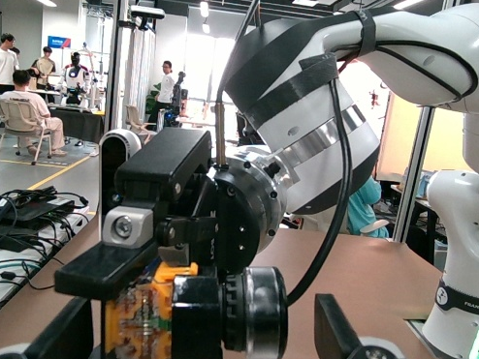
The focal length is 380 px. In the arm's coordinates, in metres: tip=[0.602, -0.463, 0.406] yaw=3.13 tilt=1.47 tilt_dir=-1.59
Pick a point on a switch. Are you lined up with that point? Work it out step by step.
Switch: at (158, 321)
Where the gripper would land if lowered vertically: (205, 302)
Error right in the picture ≈ -0.017 m
Error up in the picture ≈ -0.024 m
Picture right, in the arm's axes = (cos(yaw), sin(yaw)) = (cos(3.13), sin(3.13)) = (-1.000, 0.012)
Picture up, in the arm's axes = (-sin(yaw), cos(yaw)) = (-0.012, -1.000)
Move = error right × picture right + error up × picture up = -0.017 × (-1.000, 0.012) + (-0.024) × (-0.012, -1.000) = (0.017, 0.024) m
New position = tip + move = (0.602, -0.463) + (0.017, 0.024) = (0.619, -0.439) m
Distance to move = √(0.017² + 0.024²) = 0.029 m
Lined up (within 0.02 m)? 0.029 ≥ 0.02, so no
